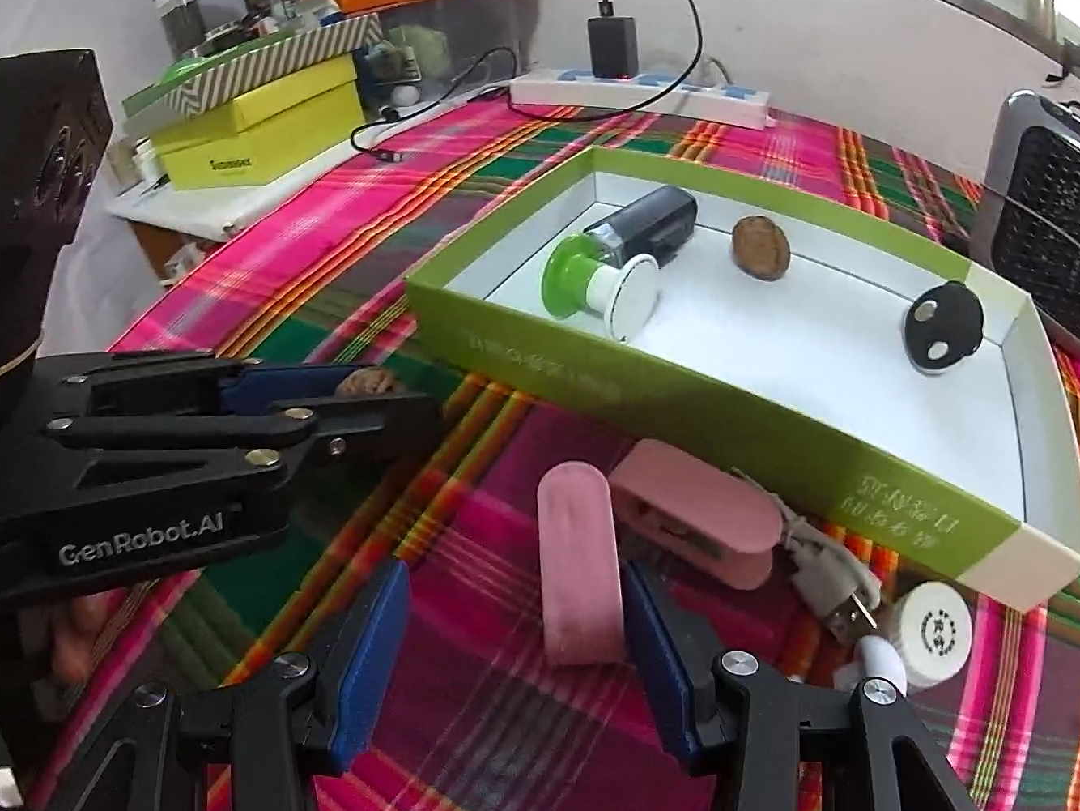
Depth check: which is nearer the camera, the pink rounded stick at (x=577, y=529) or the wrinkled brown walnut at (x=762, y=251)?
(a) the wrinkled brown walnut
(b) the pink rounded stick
(b)
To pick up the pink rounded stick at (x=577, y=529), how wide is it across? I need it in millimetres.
17 mm
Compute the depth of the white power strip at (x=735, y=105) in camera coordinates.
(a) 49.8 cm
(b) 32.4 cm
(b)
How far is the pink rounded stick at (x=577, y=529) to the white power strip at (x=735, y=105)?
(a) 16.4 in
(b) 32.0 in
(a)
